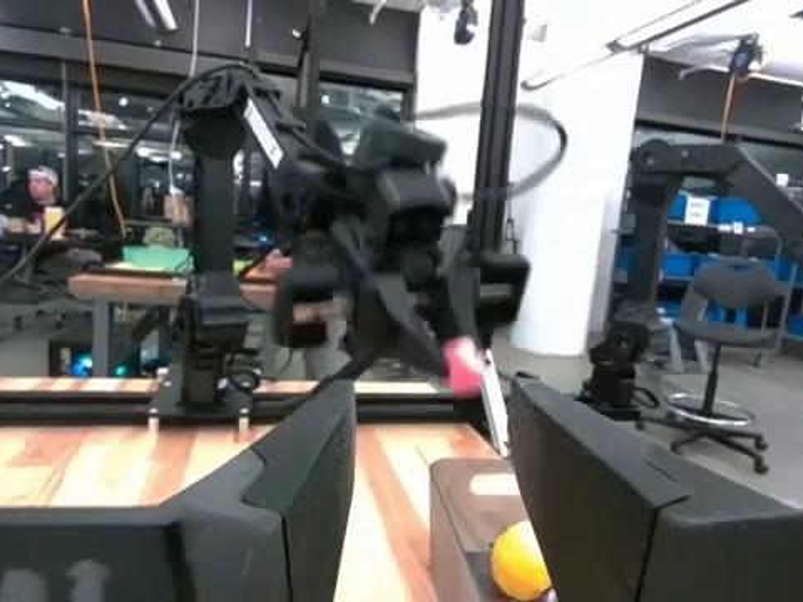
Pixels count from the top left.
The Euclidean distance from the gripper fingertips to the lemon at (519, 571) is 0.337 metres.
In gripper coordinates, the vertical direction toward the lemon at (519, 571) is down.
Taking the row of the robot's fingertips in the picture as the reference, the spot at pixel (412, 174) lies above it.
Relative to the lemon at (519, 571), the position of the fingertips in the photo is higher.
